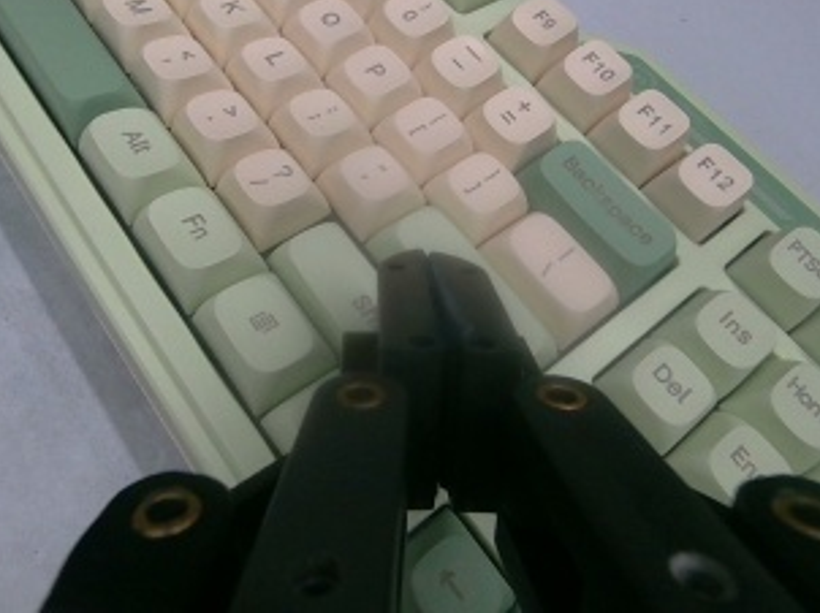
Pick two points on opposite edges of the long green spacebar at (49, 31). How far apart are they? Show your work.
True size ≈ 1.7 cm
Endpoints: (14, 55), (77, 13)
Size in the image = √((77 − 14)² + (55 − 13)²) = 76 px
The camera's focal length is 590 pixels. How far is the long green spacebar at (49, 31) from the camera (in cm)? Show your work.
Distance = focal length × true size / size in the image = 590 × 1.7 / 76 = 13.2 cm
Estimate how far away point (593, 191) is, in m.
0.13
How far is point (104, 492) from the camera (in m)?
0.11
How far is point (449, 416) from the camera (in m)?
0.08
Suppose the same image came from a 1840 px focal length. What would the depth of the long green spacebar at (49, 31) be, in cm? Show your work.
Distance = focal length × true size / size in the image = 1840 × 1.7 / 76 = 41.2 cm
